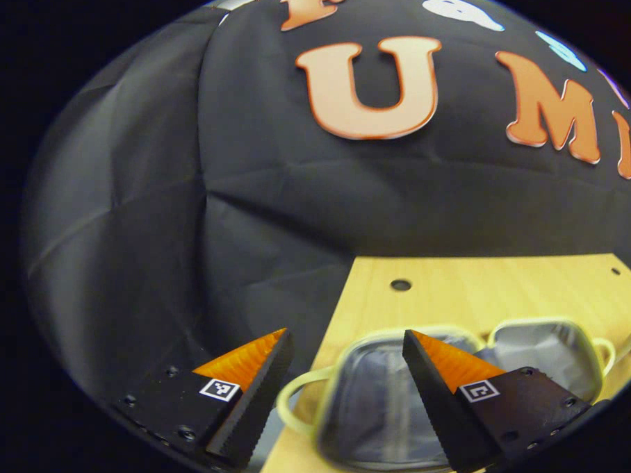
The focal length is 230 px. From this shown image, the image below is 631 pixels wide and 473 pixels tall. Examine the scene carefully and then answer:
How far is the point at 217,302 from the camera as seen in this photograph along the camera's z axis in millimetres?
576

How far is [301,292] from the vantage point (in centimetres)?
65.6

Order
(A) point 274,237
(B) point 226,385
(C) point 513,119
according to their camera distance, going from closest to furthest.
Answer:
(B) point 226,385
(C) point 513,119
(A) point 274,237

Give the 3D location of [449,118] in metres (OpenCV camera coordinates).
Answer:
(0.254, -0.276, 0.325)

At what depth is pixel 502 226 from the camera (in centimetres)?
39.1

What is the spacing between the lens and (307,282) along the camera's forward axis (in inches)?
25.96

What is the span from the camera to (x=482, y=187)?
1.210ft

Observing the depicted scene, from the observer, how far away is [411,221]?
498 mm

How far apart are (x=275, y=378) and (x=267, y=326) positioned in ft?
1.955

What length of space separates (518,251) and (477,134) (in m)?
0.362

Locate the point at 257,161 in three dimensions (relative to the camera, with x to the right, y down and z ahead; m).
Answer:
(-0.149, -0.211, 0.514)

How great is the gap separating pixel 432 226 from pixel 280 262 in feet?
1.428

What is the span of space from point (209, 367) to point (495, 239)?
605 millimetres

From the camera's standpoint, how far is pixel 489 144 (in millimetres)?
313

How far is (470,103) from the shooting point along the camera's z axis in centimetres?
28.4

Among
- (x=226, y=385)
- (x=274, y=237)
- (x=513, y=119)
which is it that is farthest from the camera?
(x=274, y=237)

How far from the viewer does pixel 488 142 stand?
1.027 ft

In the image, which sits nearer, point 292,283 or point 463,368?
point 463,368

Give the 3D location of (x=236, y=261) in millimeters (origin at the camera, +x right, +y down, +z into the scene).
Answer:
(-231, 79, 614)

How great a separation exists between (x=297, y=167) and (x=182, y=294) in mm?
452

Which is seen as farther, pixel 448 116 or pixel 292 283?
pixel 292 283

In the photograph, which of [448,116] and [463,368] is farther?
[448,116]

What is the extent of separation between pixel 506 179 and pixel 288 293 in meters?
0.677
